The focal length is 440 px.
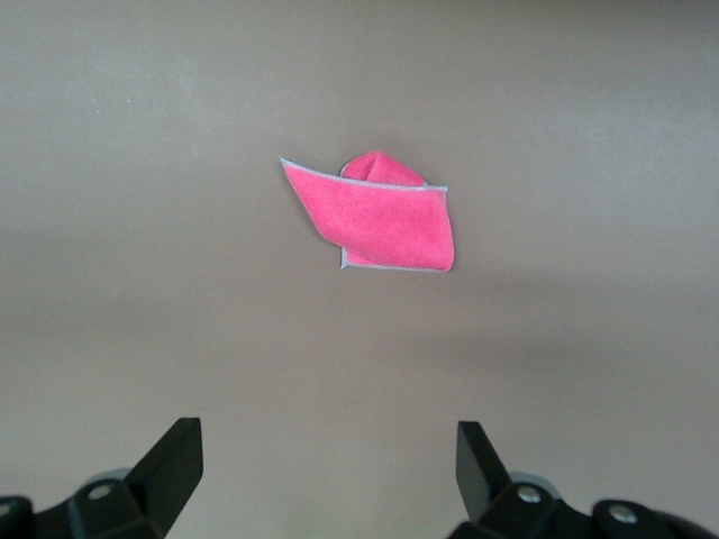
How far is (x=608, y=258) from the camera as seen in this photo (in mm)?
550

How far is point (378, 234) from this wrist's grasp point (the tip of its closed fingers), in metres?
0.37

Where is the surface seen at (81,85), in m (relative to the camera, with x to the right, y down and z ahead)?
(-0.330, -0.218, 0.505)

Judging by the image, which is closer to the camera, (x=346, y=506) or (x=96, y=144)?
(x=96, y=144)

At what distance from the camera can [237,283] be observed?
557 mm

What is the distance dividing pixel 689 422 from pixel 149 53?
0.85 meters

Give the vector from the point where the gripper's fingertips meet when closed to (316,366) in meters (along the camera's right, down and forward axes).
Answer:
(-0.051, 0.068, 0.417)

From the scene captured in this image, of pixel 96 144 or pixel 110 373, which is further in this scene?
pixel 110 373

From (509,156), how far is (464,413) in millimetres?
344

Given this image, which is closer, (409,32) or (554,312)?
(409,32)

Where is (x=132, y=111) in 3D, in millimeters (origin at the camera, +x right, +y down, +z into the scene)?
(-273, -189, 512)

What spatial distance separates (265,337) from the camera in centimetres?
57.2

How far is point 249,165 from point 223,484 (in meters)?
0.45

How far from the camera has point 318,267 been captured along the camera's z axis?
21.77 inches

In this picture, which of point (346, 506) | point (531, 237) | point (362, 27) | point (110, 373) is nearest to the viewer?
point (362, 27)

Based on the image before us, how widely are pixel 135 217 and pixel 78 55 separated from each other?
0.632 feet

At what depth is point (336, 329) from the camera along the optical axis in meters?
0.57

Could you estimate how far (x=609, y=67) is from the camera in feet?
1.65

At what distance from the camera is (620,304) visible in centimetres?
56.3

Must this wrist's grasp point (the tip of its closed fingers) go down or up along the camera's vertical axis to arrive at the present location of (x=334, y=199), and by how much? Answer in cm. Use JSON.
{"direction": "up", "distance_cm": 14.4}

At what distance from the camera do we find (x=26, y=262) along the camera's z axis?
55.0cm

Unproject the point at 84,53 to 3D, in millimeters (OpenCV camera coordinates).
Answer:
(-321, -252, 498)

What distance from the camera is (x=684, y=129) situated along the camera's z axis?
0.52 meters

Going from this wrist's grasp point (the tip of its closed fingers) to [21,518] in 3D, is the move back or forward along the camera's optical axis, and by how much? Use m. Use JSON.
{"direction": "back", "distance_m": 0.066}

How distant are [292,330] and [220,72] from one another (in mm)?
325

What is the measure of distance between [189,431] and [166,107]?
480 mm

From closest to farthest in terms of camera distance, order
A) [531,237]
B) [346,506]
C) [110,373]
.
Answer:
[531,237] < [110,373] < [346,506]
